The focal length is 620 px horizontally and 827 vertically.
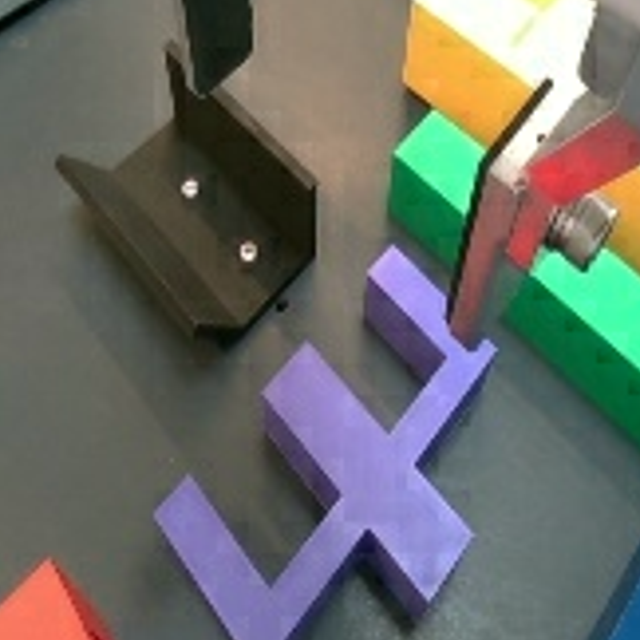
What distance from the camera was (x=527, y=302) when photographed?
32.0cm

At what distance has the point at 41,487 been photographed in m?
0.294

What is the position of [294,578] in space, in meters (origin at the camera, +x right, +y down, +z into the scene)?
(-0.010, 0.079, 0.251)

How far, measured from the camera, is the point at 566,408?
31.9cm

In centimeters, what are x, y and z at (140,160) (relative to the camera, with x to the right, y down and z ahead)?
(-11.0, -7.4, 37.4)

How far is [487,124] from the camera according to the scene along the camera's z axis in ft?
1.226

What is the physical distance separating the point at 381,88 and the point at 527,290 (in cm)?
15.6

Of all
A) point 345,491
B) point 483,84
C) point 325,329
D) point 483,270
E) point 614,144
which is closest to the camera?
point 614,144

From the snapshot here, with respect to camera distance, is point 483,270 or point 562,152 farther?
point 483,270

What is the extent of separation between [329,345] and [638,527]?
0.531 feet

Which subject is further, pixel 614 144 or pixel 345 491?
pixel 345 491

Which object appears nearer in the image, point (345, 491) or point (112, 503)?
point (345, 491)

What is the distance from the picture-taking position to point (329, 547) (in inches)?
10.11

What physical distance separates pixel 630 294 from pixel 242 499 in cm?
20.3

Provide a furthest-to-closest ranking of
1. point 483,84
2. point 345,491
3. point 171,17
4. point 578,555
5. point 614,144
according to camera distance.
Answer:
point 171,17, point 483,84, point 578,555, point 345,491, point 614,144

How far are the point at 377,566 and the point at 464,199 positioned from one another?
5.82 inches

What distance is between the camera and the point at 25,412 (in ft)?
1.017

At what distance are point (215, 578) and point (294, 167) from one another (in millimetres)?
156

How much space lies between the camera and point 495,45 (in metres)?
0.351

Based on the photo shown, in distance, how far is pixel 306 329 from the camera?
33.4cm

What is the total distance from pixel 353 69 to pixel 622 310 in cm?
21.1

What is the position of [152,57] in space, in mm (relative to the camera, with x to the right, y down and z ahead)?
(-116, -137, 420)

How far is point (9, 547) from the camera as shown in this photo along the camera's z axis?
0.283 m
